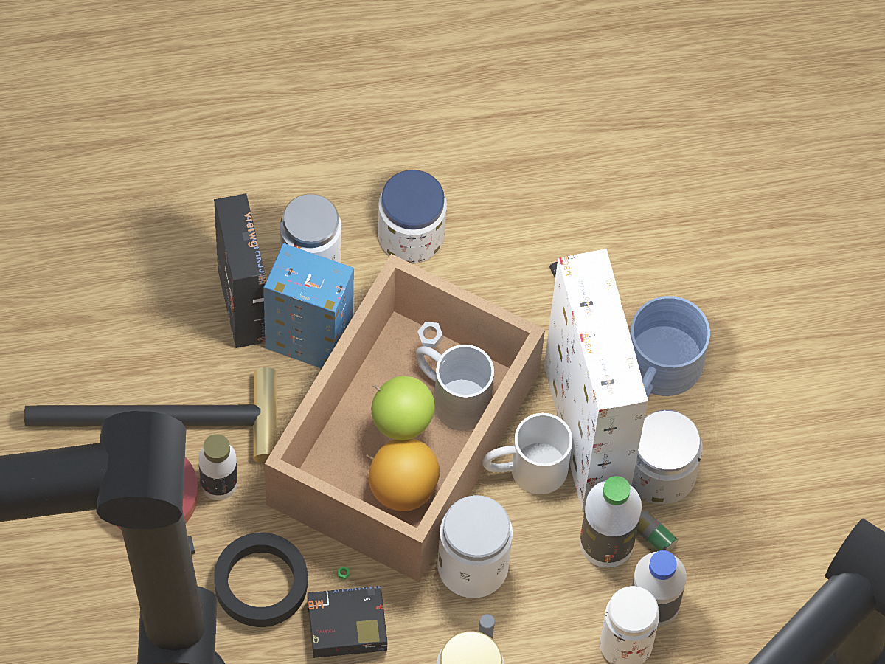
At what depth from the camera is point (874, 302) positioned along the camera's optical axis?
4413mm

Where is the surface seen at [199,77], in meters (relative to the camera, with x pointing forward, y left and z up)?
(4.515, 0.295, 0.309)

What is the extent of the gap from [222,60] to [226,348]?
0.388 m

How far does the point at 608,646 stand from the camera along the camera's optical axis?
13.674 ft

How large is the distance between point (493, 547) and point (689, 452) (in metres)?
0.260

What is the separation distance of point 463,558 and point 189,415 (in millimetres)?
385

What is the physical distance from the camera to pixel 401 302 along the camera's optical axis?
4.354 m

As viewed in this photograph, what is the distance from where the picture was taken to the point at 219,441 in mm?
4194

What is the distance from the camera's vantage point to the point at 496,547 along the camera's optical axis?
4132 mm

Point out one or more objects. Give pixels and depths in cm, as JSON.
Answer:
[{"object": "box", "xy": [594, 372], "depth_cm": 404.9}]

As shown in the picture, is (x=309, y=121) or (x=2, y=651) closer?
(x=2, y=651)

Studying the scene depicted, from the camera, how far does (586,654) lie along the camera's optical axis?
13.819 feet

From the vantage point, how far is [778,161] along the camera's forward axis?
14.731 feet

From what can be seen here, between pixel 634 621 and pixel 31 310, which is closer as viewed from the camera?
pixel 634 621

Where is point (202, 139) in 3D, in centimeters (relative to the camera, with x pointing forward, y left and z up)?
(447.9, 28.9, 23.2)

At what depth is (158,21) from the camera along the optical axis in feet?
14.919

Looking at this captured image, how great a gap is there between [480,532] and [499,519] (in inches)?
1.04
